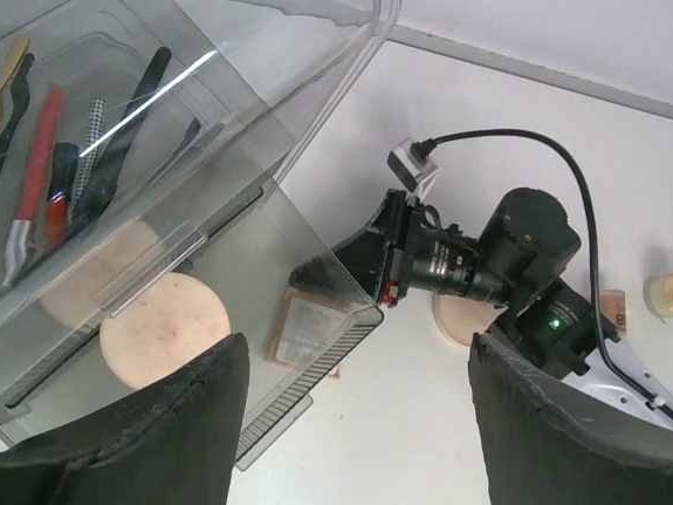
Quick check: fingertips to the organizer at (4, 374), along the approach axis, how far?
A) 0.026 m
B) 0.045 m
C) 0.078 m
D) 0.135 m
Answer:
B
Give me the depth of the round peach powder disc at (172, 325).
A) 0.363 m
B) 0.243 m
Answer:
A
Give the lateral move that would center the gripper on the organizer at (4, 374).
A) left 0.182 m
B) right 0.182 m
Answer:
A
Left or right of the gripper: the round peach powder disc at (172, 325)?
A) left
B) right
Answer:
A
